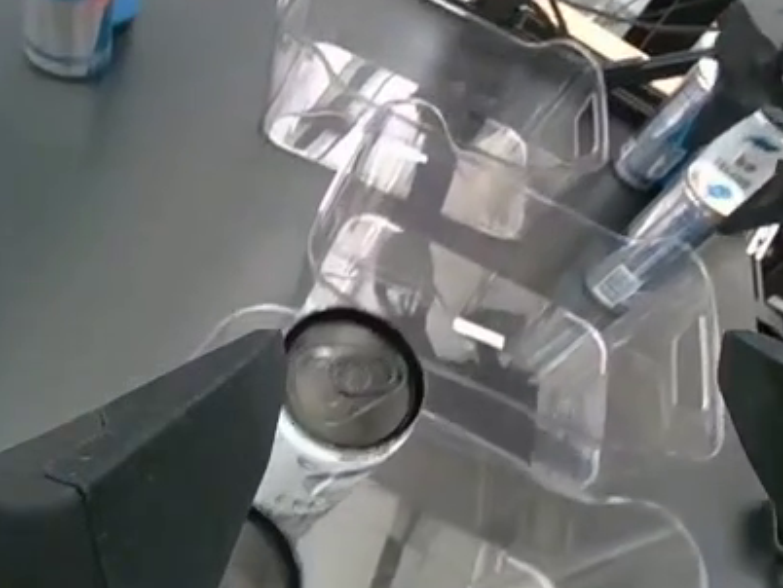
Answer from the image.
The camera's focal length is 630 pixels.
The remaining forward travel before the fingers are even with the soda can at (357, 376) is 9.2 cm.
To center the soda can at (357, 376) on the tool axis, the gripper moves 4.4 cm left and 5.9 cm down.
